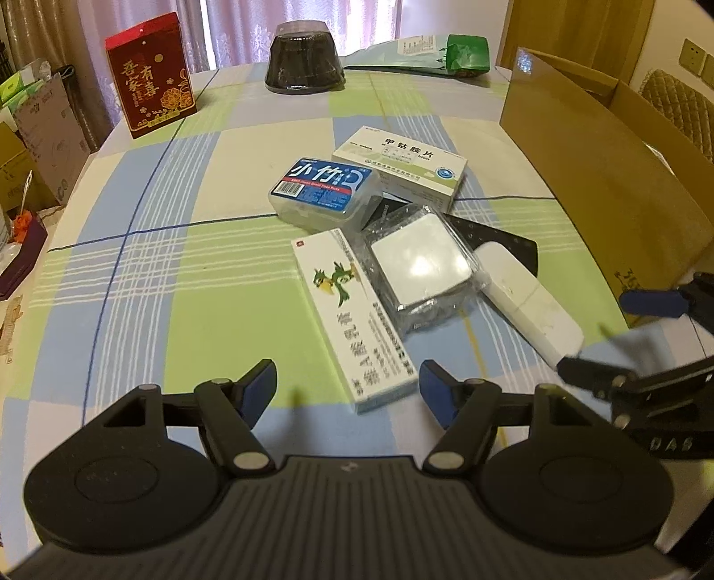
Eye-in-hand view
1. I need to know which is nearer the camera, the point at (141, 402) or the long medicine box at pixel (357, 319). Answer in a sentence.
Comparing how far the point at (141, 402) and the long medicine box at pixel (357, 319) are from the camera, the nearer is the point at (141, 402).
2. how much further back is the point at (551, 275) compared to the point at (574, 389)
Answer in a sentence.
In this image, the point at (551, 275) is behind the point at (574, 389) by roughly 2.4 inches.
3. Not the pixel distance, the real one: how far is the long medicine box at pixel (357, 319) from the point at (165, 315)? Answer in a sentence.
The long medicine box at pixel (357, 319) and the point at (165, 315) are 5.8 inches apart.
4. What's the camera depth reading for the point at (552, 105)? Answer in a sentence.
The distance from the camera to the point at (552, 105) comes out to 10.9 inches.
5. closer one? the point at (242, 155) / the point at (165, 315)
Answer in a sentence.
Of the point at (242, 155) and the point at (165, 315), the shallower in depth is the point at (165, 315).
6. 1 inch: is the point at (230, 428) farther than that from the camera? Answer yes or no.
yes
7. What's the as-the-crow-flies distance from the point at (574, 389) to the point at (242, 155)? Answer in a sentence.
As the crow flies, the point at (574, 389) to the point at (242, 155) is 15.2 inches.
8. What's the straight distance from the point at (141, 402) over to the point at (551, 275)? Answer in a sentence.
The 3D distance between the point at (141, 402) and the point at (551, 275) comes to 11.7 inches.
